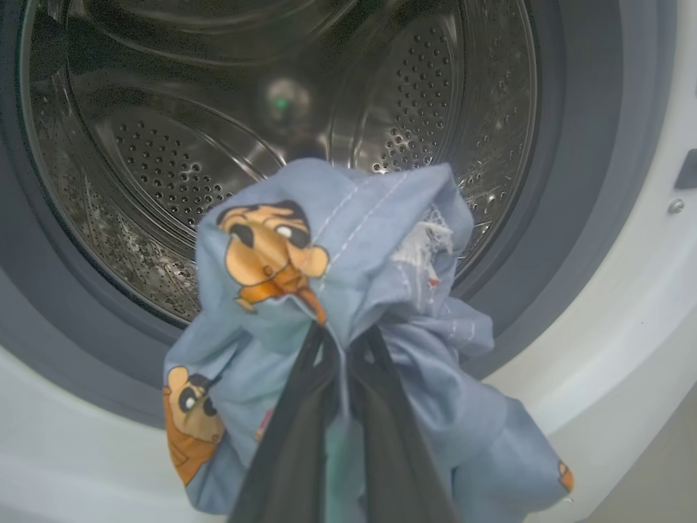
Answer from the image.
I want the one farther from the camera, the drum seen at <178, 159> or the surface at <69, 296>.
The drum seen at <178, 159>.
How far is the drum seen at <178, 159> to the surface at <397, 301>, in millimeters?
442 millimeters.
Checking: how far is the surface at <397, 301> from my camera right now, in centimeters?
9.0 centimeters.
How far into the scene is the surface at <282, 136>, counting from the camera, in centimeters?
44.4 centimeters.
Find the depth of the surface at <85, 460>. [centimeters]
20.3 centimeters.
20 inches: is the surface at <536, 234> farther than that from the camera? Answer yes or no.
No.
